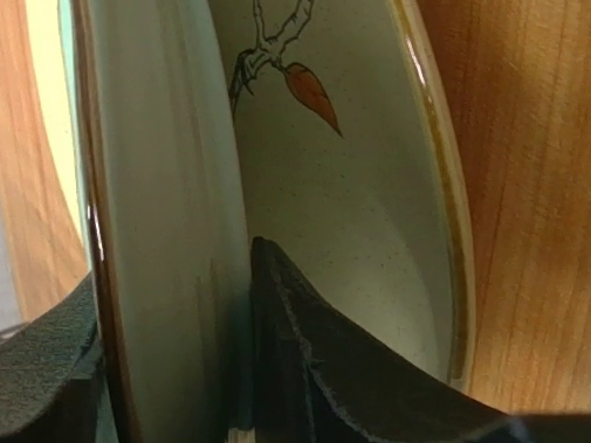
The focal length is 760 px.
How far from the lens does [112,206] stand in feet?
0.33

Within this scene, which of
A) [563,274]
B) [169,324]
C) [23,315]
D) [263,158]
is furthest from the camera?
[23,315]

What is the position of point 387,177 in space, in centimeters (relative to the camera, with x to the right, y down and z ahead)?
(1.8, -0.9, 15.3)

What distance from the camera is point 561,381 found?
0.15 metres

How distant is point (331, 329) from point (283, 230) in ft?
0.30

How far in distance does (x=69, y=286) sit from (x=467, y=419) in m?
0.38

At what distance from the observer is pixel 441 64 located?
0.15m

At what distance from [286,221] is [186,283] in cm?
8.3

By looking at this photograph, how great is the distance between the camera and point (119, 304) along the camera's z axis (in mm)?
100

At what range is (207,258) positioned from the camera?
115 mm

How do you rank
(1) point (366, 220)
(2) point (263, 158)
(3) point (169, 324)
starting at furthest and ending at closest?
(2) point (263, 158), (1) point (366, 220), (3) point (169, 324)

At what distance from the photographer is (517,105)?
0.449 feet

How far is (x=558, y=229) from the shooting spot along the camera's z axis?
0.14 m

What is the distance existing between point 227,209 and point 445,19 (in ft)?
0.18

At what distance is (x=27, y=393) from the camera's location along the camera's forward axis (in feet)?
0.24

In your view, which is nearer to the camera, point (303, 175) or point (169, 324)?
point (169, 324)

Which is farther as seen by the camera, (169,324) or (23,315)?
(23,315)

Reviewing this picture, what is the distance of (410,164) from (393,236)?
1.9 cm

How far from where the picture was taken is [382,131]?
5.89 inches

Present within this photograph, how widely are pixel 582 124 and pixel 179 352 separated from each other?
74mm

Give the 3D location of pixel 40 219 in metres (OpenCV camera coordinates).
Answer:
(-0.149, -0.001, 0.430)

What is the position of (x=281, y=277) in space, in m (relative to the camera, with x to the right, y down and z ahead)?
(-0.003, 0.009, 0.119)
